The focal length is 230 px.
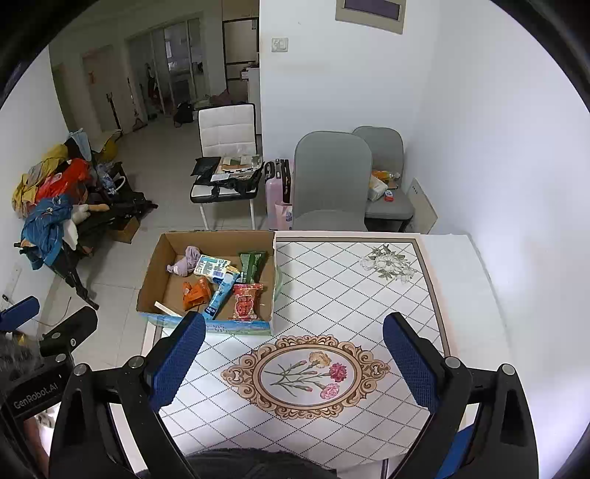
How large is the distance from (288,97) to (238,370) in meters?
1.326

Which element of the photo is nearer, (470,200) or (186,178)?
(470,200)

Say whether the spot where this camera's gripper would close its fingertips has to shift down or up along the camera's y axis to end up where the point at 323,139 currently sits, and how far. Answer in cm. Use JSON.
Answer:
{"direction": "up", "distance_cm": 53.0}

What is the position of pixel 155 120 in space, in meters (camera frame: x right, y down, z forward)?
(-2.759, -2.602, 3.420)

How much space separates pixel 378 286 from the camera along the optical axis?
2.019 feet

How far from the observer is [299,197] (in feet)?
3.657

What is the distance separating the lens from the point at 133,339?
3.629 ft

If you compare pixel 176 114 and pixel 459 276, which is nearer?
pixel 459 276

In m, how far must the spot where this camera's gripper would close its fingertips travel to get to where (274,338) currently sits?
0.435

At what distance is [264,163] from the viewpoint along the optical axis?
1.421 m

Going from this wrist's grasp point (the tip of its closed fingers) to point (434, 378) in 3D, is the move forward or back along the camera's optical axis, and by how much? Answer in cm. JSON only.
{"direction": "back", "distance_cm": 6.8}

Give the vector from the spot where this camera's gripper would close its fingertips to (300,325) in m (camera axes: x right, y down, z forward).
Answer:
(0.019, 0.152, 0.416)

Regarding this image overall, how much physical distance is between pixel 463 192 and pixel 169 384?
1.142 m

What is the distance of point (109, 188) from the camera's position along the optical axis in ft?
4.900

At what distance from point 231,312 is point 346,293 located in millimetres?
311

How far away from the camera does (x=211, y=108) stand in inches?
48.29

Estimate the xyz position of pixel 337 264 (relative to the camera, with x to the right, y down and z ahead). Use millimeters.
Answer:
(130, 42, 660)

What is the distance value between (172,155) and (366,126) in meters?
2.380

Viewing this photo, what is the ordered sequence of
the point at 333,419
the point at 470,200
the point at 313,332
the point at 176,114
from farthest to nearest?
the point at 176,114 > the point at 470,200 > the point at 313,332 > the point at 333,419

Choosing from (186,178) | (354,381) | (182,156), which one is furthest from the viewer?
(182,156)

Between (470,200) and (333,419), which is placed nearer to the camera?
(333,419)

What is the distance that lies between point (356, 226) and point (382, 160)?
1.821 feet

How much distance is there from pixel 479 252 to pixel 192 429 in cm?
114.0

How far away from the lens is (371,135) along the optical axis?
122.5 cm

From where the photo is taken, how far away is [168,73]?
277.0 centimetres

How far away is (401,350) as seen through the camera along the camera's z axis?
0.089m

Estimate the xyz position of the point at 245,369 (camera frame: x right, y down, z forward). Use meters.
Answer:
(-0.110, 0.280, 0.474)
